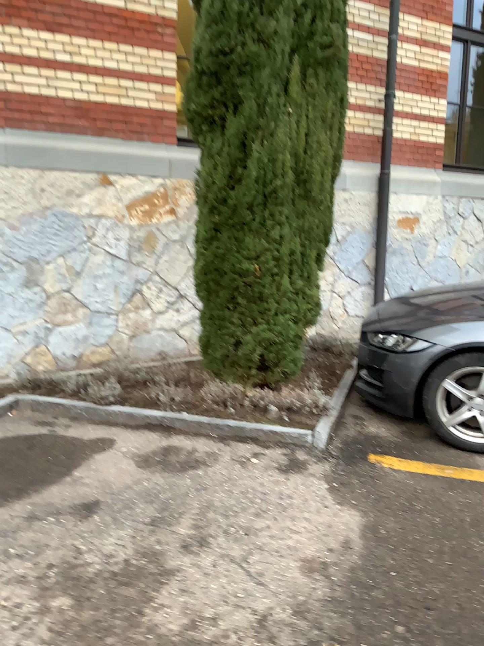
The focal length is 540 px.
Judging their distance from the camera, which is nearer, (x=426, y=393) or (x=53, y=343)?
(x=426, y=393)

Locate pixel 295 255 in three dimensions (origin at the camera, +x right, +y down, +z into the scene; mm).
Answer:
(357, -404, 3562)

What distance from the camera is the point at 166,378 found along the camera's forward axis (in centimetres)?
398

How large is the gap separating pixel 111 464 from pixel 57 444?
47 cm

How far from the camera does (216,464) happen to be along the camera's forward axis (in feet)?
10.0

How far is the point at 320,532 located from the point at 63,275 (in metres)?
3.10

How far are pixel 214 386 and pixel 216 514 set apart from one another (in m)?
1.36

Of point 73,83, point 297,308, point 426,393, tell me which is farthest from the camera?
point 73,83

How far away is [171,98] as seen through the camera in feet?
15.8

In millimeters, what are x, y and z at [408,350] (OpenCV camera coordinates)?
(1051, 219, 3375)

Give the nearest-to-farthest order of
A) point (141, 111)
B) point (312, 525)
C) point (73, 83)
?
point (312, 525)
point (73, 83)
point (141, 111)

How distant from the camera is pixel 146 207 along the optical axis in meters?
4.77

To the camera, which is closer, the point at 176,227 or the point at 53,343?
the point at 53,343

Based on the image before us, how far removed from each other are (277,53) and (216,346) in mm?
1911

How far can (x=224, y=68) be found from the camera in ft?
11.0

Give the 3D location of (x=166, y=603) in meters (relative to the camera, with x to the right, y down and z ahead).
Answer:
(-0.27, 1.05, 1.96)

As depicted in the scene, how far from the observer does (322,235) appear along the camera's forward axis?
148 inches

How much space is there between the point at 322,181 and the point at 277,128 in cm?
49

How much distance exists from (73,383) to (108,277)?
1.08m

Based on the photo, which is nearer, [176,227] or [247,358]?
[247,358]

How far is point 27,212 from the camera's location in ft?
14.1

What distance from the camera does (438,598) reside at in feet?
6.56

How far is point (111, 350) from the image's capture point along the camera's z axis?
476 cm
